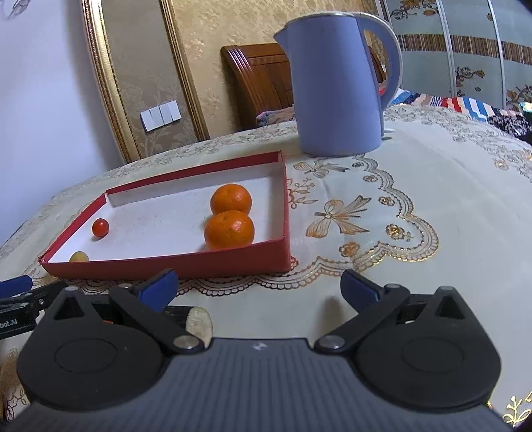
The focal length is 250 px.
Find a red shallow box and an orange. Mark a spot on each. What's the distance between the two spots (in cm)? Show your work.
Red shallow box: pixel (158, 216), depth ≈ 31.9 cm
Orange: pixel (229, 228), depth ≈ 20.5 cm
Offset in the image plane ≈ 11.3 cm
Depth offset = 31.9 - 20.5 = 11.4 cm
Distance = √(offset in the image plane² + depth offset²) = √(11.3² + 11.4²) = 16.1 cm
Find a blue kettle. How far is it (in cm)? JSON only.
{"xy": [338, 105], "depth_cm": 33.1}
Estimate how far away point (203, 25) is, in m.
0.980
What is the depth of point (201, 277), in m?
0.200
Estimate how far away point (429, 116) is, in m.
0.467
